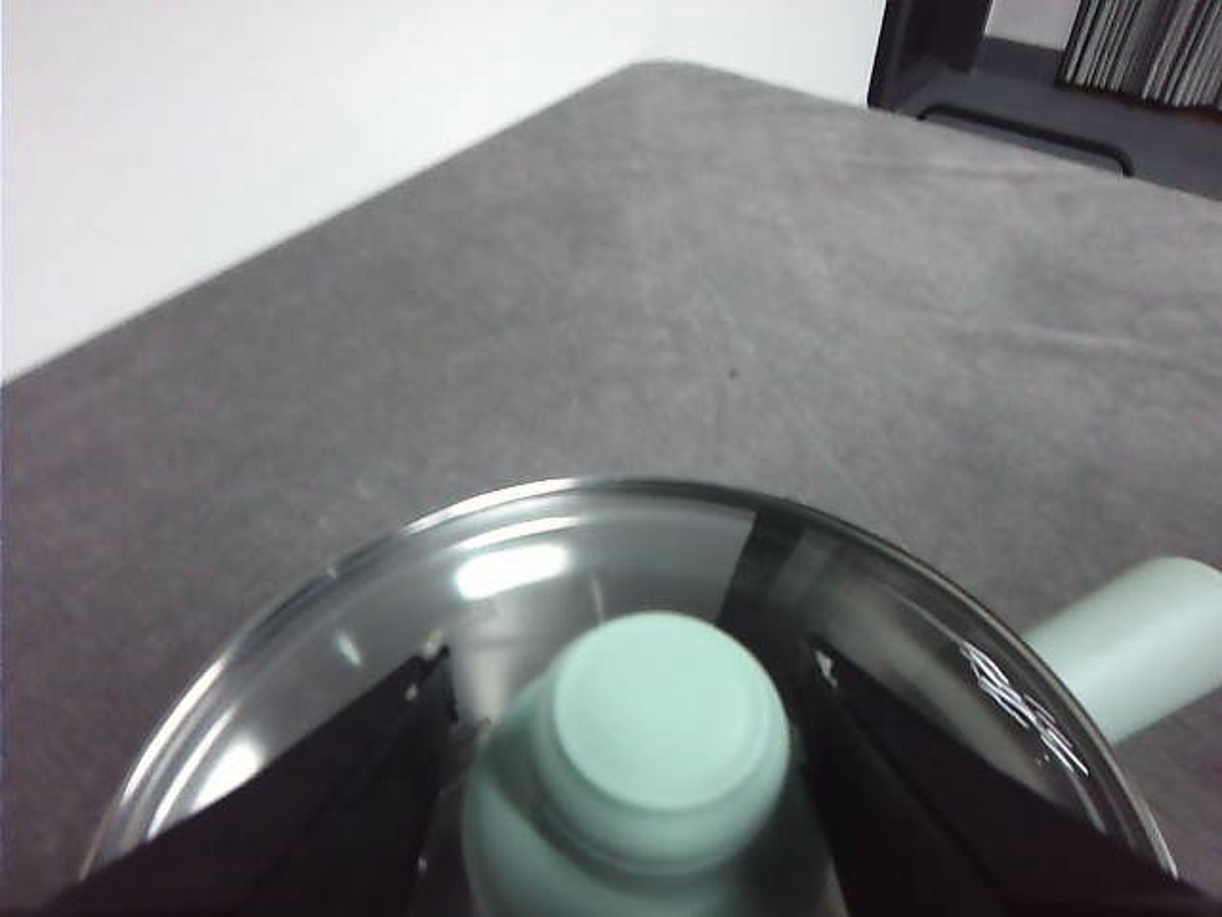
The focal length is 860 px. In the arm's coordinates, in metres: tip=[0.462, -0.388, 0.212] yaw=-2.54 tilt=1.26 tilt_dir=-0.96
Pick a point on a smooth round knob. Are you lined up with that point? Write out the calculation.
Smooth round knob: pixel (665, 738)
Where the gripper would land if lowered straight down: (632, 667)
Gap right in the picture: about 0.004 m
Gap up in the picture: about -0.022 m
Picture right, in the arm's axes = (cos(yaw), sin(yaw)) = (cos(-2.54), sin(-2.54)) = (-0.824, -0.566)
Picture up, in the arm's axes = (-sin(yaw), cos(yaw)) = (0.566, -0.824)
Move = gap right * picture right + gap up * picture up = 0.004 * (-0.824, -0.566) + (-0.022) * (0.566, -0.824) = (-0.016, 0.016) m
Goal = tip + move = (0.462, -0.388) + (-0.016, 0.016) = (0.446, -0.372) m
Distance to move = sqrt((-0.016)^2 + 0.016^2) = 0.023 m
Lined up (within 0.02 m)? 0.023 >= 0.02, so no
